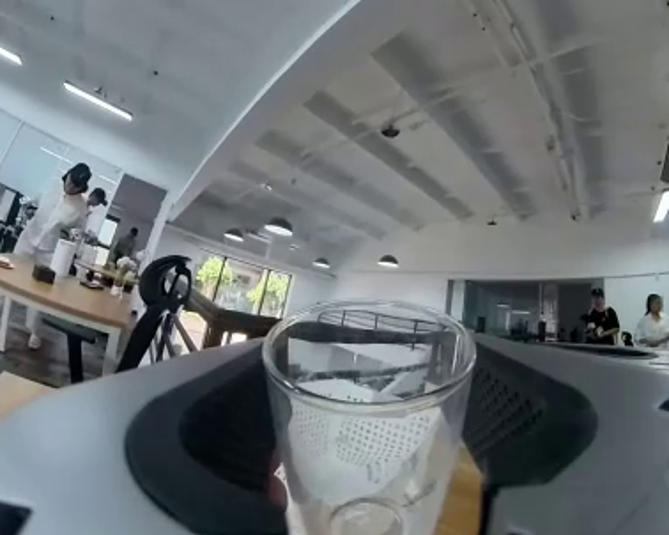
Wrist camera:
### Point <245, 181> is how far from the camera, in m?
Estimated at 6.164 m.

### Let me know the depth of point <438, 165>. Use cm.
It's 454.7 cm away.

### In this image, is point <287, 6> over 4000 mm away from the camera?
No.

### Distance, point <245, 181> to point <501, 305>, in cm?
They're about 718.1 cm apart.

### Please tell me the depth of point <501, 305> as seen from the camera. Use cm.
About 616.4 cm.

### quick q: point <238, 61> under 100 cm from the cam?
No.

